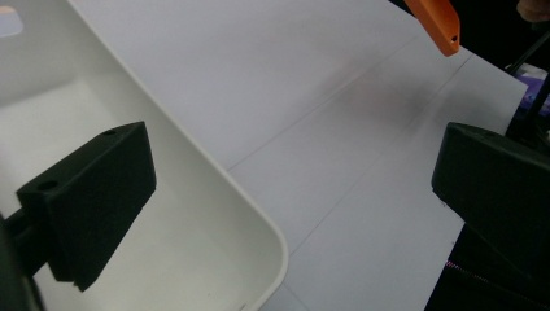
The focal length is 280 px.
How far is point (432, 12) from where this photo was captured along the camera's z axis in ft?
0.931

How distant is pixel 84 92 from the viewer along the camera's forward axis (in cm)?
26.5

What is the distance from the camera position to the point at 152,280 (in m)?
0.194

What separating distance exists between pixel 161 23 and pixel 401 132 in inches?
13.03

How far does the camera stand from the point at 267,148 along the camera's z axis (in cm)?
28.5

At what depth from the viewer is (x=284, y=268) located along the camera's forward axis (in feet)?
0.423

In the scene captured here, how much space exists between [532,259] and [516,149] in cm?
2.5

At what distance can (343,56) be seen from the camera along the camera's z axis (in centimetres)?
41.2

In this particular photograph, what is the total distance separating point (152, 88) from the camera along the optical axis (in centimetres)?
29.1

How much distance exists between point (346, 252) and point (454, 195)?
0.178m

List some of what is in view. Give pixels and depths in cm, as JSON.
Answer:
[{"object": "tray", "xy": [214, 214], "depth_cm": 19.2}, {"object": "bare white bench", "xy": [311, 83], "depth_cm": 36.0}]

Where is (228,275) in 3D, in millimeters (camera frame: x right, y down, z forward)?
(-34, 89, 208)

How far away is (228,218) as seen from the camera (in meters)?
0.175

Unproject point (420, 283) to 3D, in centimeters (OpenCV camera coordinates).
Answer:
(12.8, 11.2, 24.5)

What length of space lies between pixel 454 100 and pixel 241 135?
13.37 inches

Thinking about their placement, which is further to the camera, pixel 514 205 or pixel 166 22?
pixel 166 22

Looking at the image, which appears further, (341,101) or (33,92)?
(341,101)

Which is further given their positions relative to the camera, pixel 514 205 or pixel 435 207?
pixel 435 207
